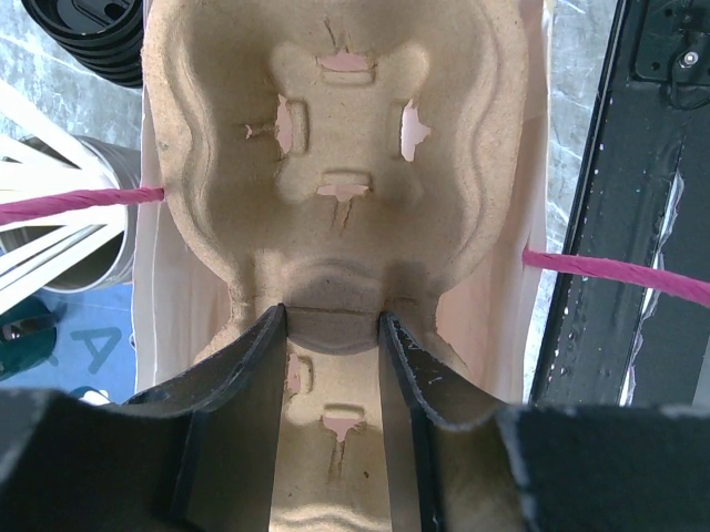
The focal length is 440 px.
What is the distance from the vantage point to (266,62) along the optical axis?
0.466 feet

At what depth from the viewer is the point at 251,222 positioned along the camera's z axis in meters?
0.151

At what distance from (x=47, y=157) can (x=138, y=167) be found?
0.060 meters

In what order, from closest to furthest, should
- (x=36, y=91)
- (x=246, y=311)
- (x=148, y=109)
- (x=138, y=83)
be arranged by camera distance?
(x=148, y=109) < (x=246, y=311) < (x=138, y=83) < (x=36, y=91)

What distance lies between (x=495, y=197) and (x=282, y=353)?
0.076 metres

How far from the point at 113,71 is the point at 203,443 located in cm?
41.8

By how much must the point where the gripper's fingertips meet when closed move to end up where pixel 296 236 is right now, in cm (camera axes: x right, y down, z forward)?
(-1.4, -2.9, 0.1)

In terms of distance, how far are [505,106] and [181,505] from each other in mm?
113

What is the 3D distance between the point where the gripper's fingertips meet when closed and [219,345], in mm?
41

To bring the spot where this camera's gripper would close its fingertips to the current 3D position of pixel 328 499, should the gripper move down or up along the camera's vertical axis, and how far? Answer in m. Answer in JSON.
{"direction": "down", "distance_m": 0.077}

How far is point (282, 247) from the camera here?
0.486 ft

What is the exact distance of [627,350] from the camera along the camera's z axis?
37.4 centimetres

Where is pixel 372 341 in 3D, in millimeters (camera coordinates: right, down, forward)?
(6, 25, 148)

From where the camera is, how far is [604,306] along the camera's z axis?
0.374m

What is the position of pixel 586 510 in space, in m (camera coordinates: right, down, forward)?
(0.016, 0.016, 0.029)

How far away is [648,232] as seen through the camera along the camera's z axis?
362 mm

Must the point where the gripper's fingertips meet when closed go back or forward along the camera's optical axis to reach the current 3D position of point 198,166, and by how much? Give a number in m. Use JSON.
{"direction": "back", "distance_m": 0.019}

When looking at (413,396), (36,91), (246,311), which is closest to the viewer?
(413,396)

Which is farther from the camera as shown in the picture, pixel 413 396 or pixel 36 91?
pixel 36 91

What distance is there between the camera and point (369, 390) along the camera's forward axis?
19.5 cm

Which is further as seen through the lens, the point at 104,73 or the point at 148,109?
the point at 104,73

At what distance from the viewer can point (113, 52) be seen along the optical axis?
0.351 metres

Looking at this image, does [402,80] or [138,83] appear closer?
[402,80]

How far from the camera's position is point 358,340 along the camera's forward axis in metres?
0.148

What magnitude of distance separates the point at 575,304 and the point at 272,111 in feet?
1.078

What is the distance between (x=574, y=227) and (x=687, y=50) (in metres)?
0.160

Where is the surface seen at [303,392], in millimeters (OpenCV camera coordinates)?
(-23, 57, 197)
